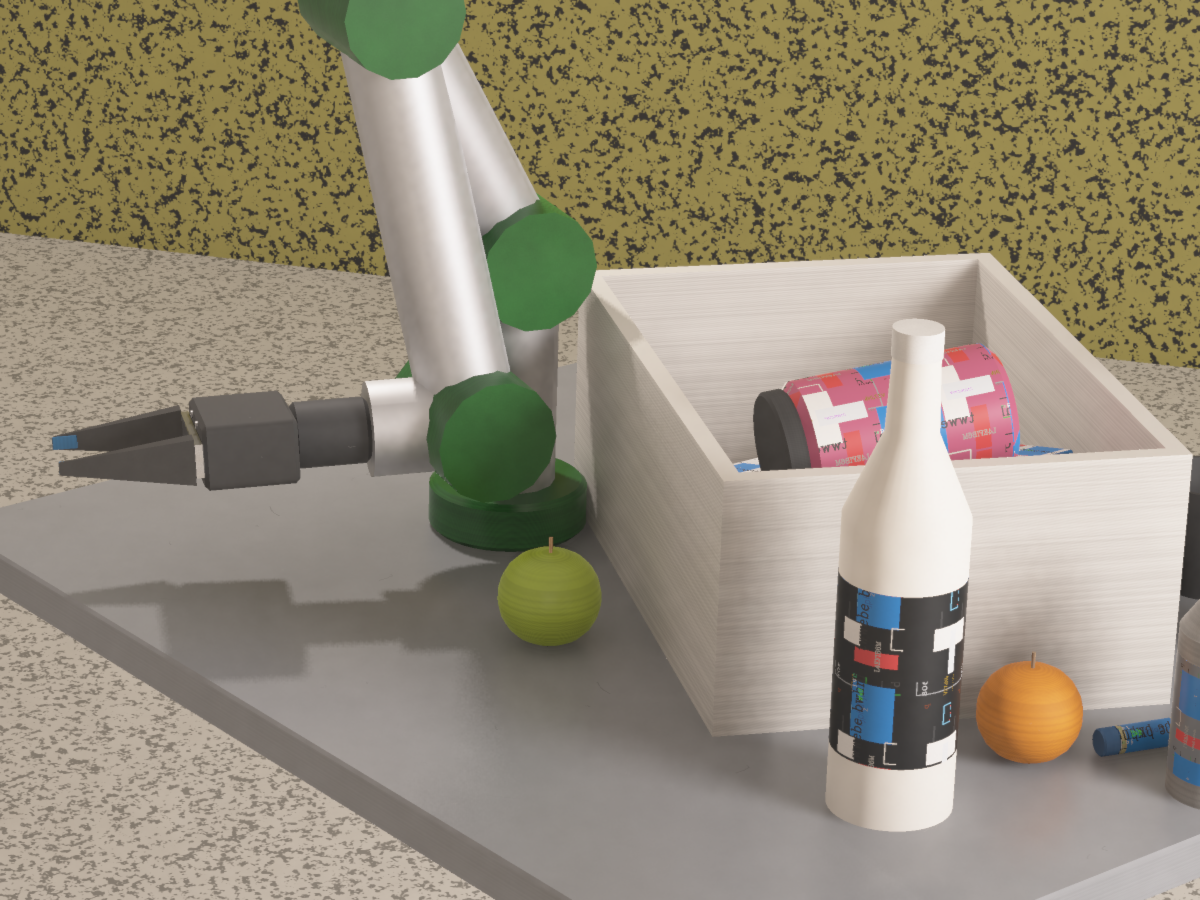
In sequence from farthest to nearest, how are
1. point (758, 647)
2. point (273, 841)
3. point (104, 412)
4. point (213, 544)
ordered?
point (104, 412), point (273, 841), point (213, 544), point (758, 647)

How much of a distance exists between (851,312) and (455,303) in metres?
0.336

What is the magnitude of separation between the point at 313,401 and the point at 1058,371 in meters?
0.499

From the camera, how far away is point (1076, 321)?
5075mm

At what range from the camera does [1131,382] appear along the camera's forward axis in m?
4.998

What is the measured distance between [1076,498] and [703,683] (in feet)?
0.845

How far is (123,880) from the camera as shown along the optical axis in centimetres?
362.2

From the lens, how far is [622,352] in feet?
8.331

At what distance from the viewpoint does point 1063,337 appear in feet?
8.382

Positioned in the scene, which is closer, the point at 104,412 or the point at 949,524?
the point at 949,524

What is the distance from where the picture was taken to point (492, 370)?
2522 mm

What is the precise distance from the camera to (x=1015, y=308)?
2632 mm

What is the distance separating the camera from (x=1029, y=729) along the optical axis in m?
2.299

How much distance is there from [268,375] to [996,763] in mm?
2697

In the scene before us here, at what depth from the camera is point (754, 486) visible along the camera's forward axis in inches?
90.50

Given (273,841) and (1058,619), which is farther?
(273,841)

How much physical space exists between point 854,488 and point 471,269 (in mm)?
407

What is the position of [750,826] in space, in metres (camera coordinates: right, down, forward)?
(0.089, 0.222, 2.242)

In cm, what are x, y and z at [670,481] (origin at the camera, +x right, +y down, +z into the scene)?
(4.5, 2.0, 242.6)

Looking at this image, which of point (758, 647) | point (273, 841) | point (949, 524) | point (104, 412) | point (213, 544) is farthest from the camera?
point (104, 412)

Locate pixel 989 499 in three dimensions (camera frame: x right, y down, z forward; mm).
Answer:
(239, 30, 2338)

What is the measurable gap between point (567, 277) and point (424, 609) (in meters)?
0.245

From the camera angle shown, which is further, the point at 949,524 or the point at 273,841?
the point at 273,841
